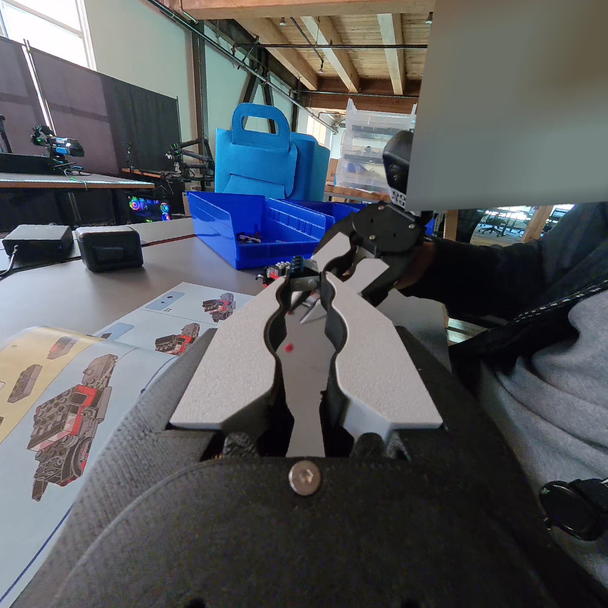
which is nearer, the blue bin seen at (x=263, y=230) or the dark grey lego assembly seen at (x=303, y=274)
the dark grey lego assembly
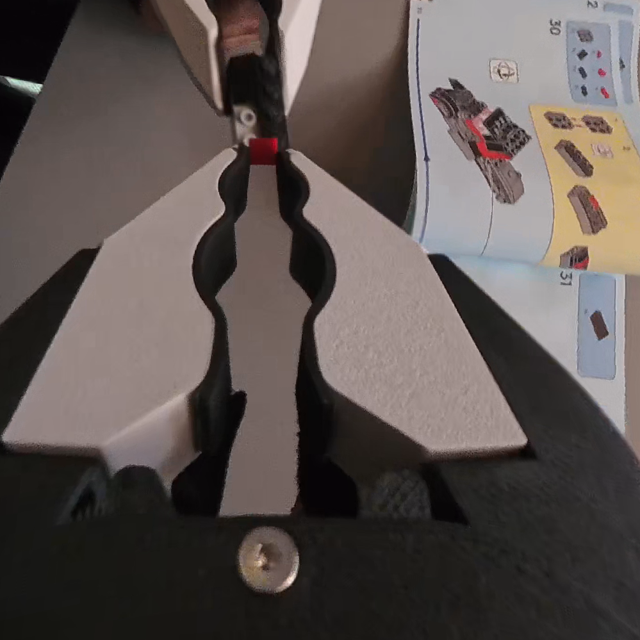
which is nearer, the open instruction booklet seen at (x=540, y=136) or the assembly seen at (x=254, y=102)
the assembly
